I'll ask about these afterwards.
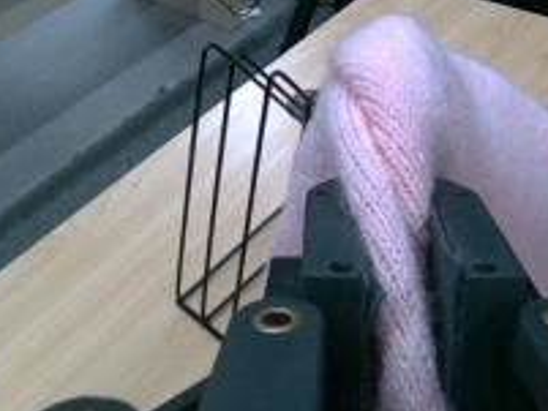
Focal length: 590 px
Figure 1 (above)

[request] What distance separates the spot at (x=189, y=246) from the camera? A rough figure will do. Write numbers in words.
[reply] fifty centimetres
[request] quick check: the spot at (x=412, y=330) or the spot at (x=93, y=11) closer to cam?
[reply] the spot at (x=412, y=330)
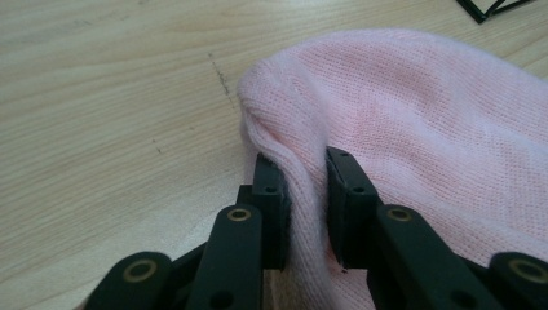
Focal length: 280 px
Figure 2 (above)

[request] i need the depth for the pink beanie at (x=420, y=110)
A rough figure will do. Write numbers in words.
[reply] thirteen centimetres
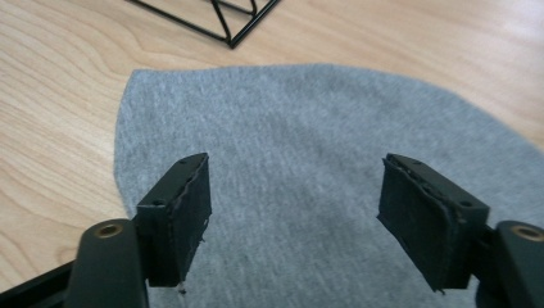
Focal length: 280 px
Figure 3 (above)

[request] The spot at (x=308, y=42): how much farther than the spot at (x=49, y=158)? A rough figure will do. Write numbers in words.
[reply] five centimetres
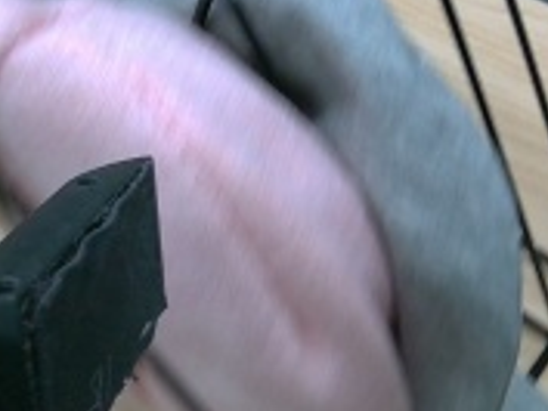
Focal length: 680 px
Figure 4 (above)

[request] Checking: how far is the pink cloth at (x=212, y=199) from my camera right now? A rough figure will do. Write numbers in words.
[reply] twelve centimetres
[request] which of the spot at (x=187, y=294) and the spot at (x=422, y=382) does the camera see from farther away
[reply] the spot at (x=422, y=382)
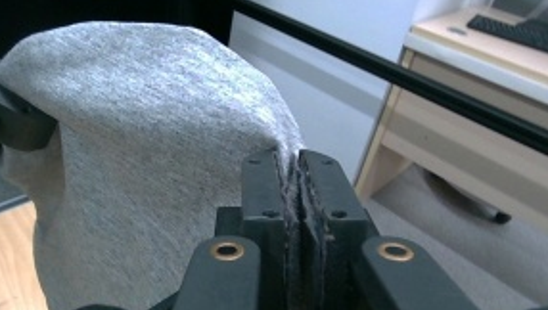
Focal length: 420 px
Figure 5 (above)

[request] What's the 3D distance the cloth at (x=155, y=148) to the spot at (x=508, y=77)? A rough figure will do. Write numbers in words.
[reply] one hundred twenty centimetres
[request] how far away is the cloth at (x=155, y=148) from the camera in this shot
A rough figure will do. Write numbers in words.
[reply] twelve centimetres
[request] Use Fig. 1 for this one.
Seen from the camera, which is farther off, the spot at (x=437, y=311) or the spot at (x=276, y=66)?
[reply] the spot at (x=276, y=66)
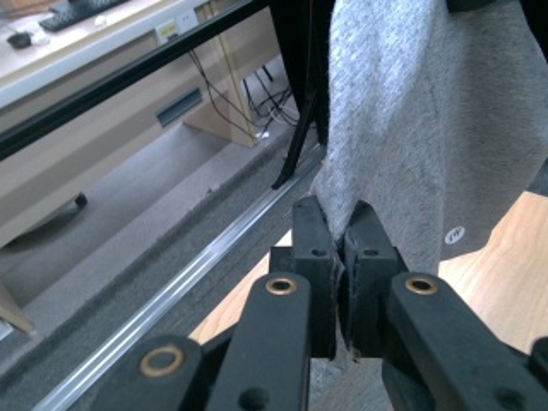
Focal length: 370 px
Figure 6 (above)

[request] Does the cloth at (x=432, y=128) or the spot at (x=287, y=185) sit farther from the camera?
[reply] the spot at (x=287, y=185)
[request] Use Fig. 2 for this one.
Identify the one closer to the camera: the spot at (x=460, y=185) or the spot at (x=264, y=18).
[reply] the spot at (x=460, y=185)
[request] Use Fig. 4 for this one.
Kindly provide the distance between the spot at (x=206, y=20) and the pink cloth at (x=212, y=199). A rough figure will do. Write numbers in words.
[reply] six centimetres
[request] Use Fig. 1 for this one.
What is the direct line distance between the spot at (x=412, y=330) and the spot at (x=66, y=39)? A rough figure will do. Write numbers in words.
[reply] two hundred six centimetres
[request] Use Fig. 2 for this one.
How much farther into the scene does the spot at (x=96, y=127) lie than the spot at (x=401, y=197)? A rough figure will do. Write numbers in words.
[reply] three centimetres
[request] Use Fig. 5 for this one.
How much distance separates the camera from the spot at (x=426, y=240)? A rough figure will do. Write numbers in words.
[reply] one hundred fifty-seven centimetres
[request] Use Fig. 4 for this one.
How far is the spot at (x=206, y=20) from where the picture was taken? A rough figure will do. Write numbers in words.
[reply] seventeen centimetres
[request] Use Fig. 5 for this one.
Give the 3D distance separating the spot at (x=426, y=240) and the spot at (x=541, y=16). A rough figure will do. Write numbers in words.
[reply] ninety-three centimetres
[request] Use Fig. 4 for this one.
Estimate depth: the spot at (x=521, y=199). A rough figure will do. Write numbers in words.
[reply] thirty-two centimetres
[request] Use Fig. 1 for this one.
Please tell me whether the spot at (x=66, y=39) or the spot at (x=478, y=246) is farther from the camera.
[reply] the spot at (x=66, y=39)
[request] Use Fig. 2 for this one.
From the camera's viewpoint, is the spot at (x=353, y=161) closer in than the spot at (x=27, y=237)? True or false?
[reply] true
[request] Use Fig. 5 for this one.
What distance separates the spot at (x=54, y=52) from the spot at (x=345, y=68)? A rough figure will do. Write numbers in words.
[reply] one hundred thirty-six centimetres
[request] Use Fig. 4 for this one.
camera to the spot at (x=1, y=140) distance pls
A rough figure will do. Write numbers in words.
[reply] thirteen centimetres
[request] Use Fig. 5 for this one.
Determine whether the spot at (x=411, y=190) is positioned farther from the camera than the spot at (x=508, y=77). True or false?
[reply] true
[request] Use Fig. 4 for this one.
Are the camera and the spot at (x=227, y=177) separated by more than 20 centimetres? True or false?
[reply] false
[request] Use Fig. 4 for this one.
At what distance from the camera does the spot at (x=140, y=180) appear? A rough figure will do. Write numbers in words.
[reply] nine centimetres
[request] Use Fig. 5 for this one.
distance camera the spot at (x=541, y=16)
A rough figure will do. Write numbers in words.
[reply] one hundred fifty-nine centimetres
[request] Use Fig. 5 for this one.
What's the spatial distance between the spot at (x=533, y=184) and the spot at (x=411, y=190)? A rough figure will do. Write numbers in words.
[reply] sixty-three centimetres
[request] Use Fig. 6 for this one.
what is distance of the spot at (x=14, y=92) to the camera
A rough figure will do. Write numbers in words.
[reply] one hundred three centimetres
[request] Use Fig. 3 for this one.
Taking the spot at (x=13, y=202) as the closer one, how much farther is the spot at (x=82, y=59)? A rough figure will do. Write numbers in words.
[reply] four centimetres
